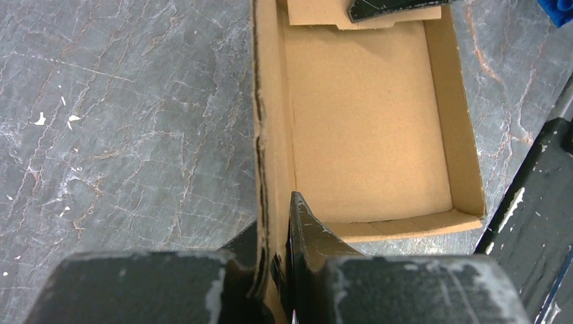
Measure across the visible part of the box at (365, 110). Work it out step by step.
Physical size ≈ 17.1 cm
Opposite edges: (362, 30), (372, 239)
Size in the image = √((372 - 362)² + (239 - 30)²) = 209 px
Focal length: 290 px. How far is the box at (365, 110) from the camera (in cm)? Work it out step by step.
Distance = focal length · physical size / size in the image = 290 · 17.1 / 209 = 23.7 cm
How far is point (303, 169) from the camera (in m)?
0.233
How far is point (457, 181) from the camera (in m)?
0.228
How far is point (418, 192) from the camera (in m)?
0.230
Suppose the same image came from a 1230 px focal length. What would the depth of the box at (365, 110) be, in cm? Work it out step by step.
Distance = focal length · physical size / size in the image = 1230 · 17.1 / 209 = 100.6 cm
